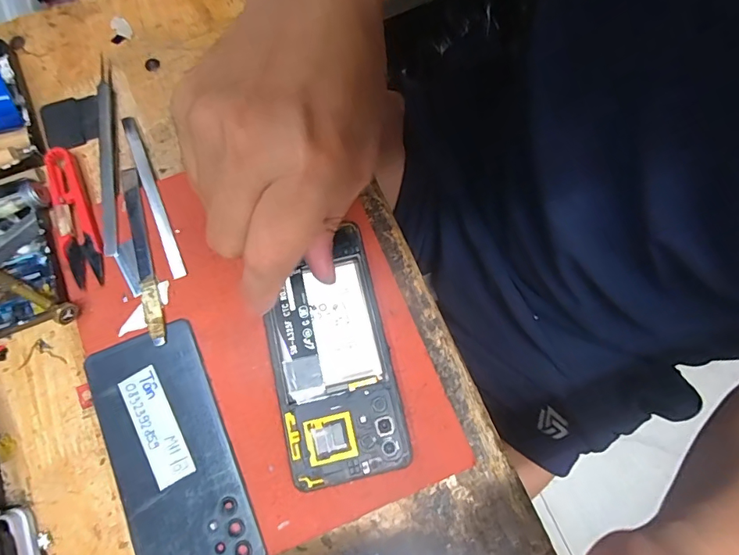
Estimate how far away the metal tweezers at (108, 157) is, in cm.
32.1
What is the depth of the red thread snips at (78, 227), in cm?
30.7
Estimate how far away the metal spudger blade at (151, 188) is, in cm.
31.4
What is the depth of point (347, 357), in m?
0.280
